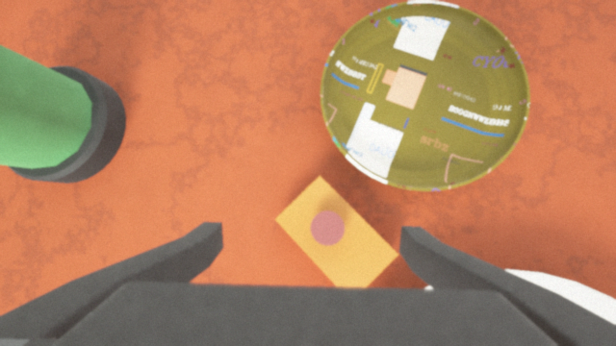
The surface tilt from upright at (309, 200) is 90 degrees.
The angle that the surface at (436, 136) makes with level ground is 0 degrees.
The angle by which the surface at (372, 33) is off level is 38 degrees.
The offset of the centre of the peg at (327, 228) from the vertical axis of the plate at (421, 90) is 4 inches.
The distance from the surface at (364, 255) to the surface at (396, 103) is 4 inches.
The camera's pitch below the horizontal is 80 degrees.
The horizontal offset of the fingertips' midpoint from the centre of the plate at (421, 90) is 5 inches.
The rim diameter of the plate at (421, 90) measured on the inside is 5 inches.
